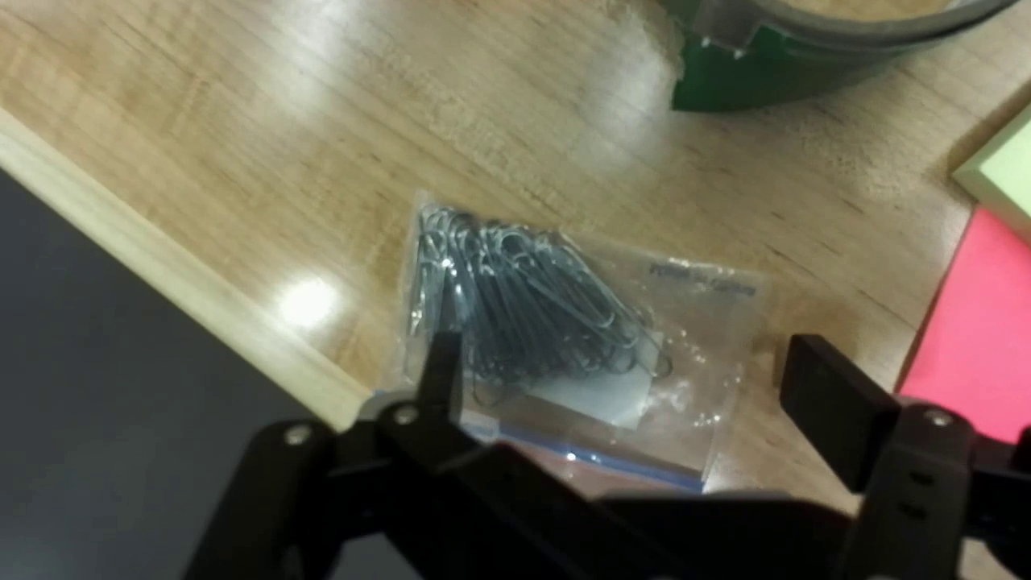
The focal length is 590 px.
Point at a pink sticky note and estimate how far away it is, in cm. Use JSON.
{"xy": [983, 322], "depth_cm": 15.5}
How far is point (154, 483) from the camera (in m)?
0.23
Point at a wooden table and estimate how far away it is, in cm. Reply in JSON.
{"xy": [266, 145], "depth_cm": 19.2}
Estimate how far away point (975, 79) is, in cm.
14.8
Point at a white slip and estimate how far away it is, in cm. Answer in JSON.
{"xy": [600, 399], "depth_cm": 18.0}
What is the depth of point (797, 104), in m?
0.16
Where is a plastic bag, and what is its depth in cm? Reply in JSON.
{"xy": [689, 345], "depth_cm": 17.3}
